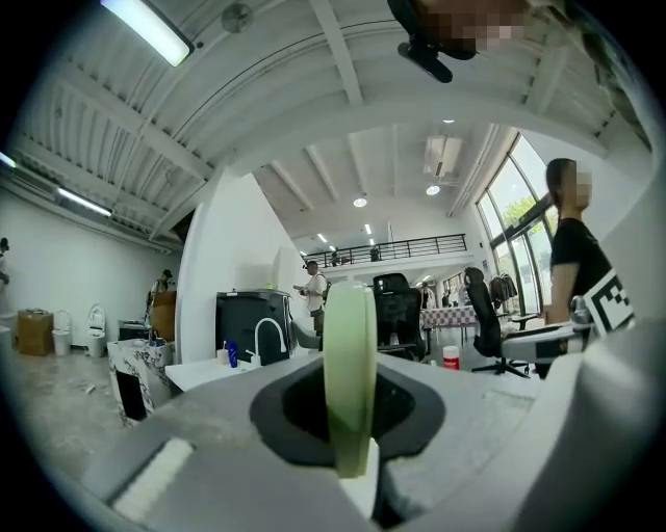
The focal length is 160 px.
**Estimate the distance from the camera to point column 219, row 335.**
Around 3.7 ft.

**How much more distant from the viewpoint is point column 305, row 176 than point column 280, row 318?**
Around 13.6 ft.

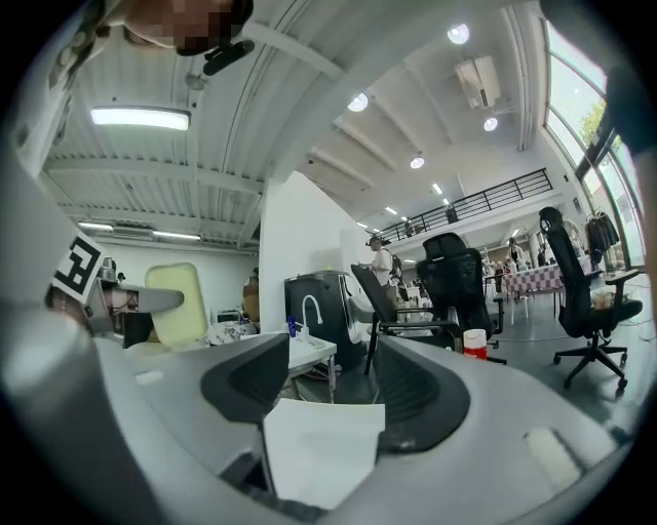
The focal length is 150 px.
**Estimate the distance from the camera to point column 454, row 219.**
Around 15.2 ft.

**How much more distant from the viewpoint is point column 397, row 191 than point column 337, row 149?**
Around 4.4 ft.

